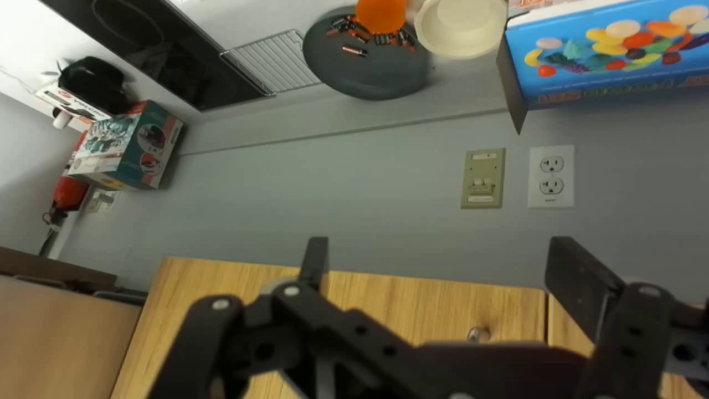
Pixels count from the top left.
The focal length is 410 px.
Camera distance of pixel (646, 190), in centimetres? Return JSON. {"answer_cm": 60.0}
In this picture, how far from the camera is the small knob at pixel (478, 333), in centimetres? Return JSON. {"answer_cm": 27.2}
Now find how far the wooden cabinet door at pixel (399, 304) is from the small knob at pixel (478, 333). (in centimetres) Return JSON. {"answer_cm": 7.0}
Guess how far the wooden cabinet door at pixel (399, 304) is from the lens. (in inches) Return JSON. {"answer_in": 12.7}
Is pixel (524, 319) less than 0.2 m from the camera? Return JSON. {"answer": false}
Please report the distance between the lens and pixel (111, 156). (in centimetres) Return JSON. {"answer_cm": 117.5}
